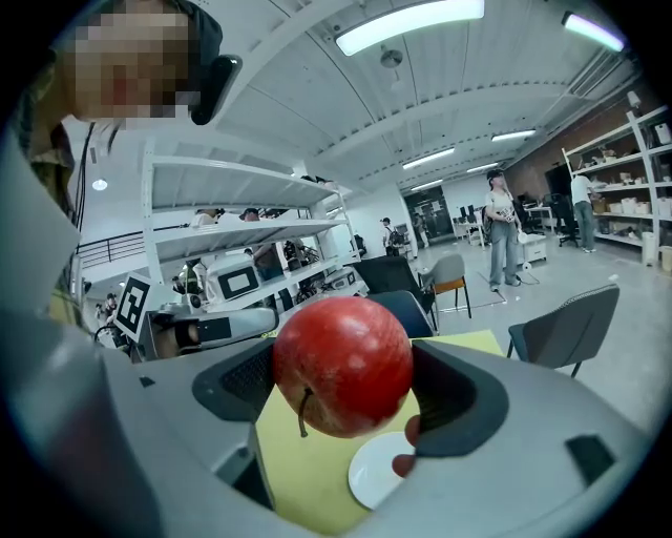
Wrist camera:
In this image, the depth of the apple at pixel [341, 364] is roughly 2 inches.
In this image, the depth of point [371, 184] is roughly 190 inches.
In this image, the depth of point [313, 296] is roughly 78 inches.
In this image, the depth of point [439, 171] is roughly 167 inches.
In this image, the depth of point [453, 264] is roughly 52 inches.
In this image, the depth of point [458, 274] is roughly 53 inches.
